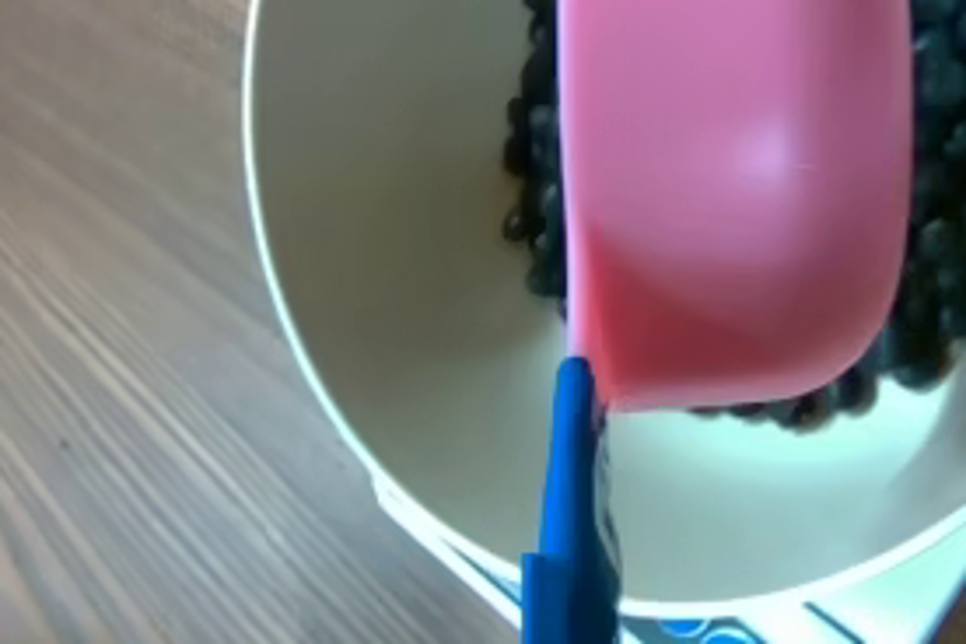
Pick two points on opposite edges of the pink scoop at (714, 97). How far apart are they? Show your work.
Physical size ≈ 3.9 cm
Endpoints: (561, 103), (910, 90)
Apparent size = √((910 − 561)² + (103 − 90)²) = 349 px
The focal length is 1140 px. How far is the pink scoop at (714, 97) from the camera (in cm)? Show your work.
Distance from the camera = focal length × physical size ÷ apparent size = 1140 × 3.9 ÷ 349 = 12.7 cm
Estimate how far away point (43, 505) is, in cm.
45.6
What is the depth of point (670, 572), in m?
0.18
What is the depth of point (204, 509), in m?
0.40
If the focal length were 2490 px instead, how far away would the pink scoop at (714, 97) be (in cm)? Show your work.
Distance from the camera = focal length × physical size ÷ apparent size = 2490 × 3.9 ÷ 349 = 27.8 cm
